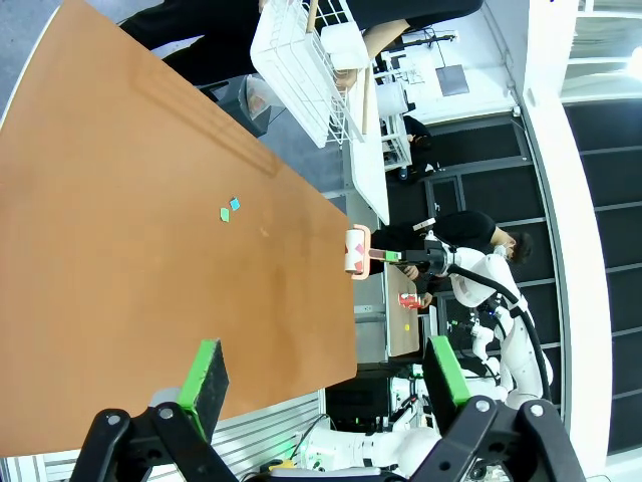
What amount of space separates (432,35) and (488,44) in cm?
68.1

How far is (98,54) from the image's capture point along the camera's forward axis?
40.2 cm

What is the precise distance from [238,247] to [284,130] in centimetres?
196.4

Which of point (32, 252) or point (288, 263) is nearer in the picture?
point (32, 252)

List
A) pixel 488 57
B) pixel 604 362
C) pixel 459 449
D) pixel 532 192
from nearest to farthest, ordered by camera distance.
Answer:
pixel 459 449 → pixel 604 362 → pixel 532 192 → pixel 488 57

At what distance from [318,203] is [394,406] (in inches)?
48.87

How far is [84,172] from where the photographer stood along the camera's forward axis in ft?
1.26

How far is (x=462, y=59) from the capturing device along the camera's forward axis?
10.849 feet

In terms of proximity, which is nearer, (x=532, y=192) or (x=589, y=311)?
(x=589, y=311)

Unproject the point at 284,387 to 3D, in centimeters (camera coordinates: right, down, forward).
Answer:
(-8.0, 31.1, 76.2)

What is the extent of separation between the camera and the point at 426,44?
328.8 centimetres

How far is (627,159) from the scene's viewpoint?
251.7 cm

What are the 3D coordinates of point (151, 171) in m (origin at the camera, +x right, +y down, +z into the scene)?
(-0.253, -0.113, 0.498)

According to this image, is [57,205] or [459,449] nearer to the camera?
[459,449]

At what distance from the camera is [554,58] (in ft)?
8.15

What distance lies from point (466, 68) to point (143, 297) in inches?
151.51

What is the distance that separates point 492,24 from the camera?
3125mm

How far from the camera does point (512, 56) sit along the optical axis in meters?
2.91

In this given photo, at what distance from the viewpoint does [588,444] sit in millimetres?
2188

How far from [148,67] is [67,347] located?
43.9 cm

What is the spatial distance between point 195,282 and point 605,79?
13.837 feet

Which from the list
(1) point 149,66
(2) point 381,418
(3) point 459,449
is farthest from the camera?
(2) point 381,418

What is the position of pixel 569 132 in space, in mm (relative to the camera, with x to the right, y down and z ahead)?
(2391, -1099, 2806)
